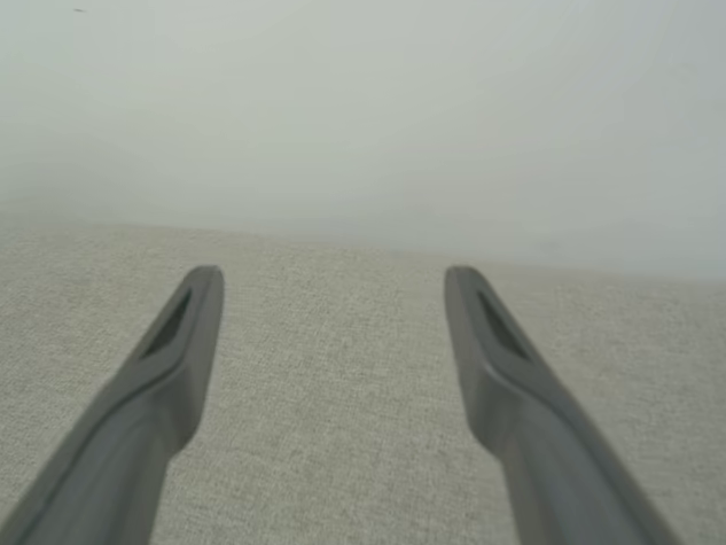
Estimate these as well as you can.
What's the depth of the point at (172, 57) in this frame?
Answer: 58.9 cm
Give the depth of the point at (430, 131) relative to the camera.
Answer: 56.6 cm
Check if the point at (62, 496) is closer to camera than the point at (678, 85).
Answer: yes
